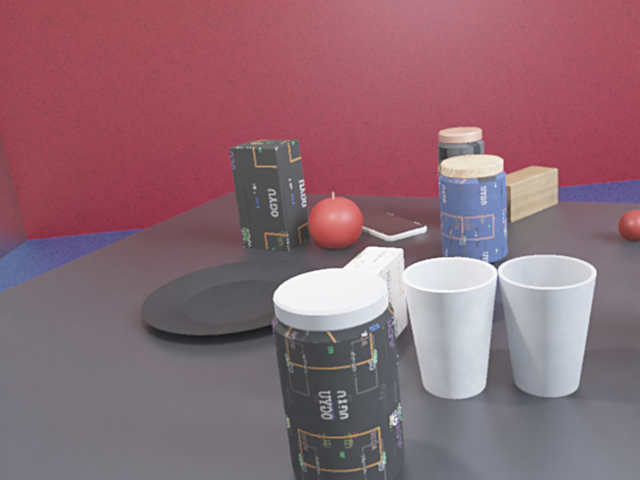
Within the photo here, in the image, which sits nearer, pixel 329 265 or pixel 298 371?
pixel 298 371

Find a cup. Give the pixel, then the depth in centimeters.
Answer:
[451,323], 54.0 centimeters

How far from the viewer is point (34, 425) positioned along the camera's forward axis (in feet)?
1.977

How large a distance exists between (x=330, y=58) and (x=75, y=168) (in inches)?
68.40

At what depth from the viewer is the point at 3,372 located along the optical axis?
0.713m

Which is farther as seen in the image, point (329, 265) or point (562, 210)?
point (562, 210)

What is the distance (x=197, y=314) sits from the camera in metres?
0.800

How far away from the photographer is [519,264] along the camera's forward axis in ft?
1.921

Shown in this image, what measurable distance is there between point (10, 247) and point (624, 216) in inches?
153.68

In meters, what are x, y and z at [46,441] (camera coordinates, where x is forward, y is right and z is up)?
(0.575, -0.242, -0.178)

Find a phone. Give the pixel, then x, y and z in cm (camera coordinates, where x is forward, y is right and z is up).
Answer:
(389, 226), at (104.8, 11.2, 2.2)

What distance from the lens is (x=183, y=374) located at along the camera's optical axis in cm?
66.6

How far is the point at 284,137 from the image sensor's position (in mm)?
4025

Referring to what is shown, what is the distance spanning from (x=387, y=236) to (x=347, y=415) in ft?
1.911

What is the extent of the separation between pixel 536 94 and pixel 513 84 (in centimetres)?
15.6

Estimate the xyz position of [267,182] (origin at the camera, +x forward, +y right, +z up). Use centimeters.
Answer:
(98.5, -8.0, 8.7)

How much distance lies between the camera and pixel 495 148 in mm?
4036

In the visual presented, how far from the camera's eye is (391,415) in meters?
0.459

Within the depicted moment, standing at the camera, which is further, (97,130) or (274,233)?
(97,130)
